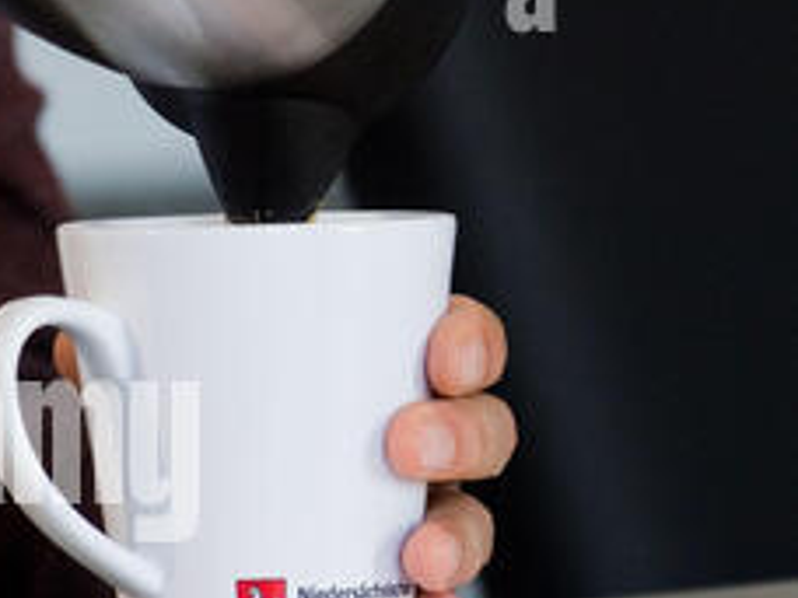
What's the depth to the white mug seen at (236, 431)? 37.2 in
What does the mug rim seen at (264, 229) measure lengthwise? 3.7 in
Compute the norm of the vector from the white mug seen at (236, 431) to the mug rim seen at (264, 229). 1.9 in
Work out how far the mug handle is from the camera's viewpoint. 37.2 in
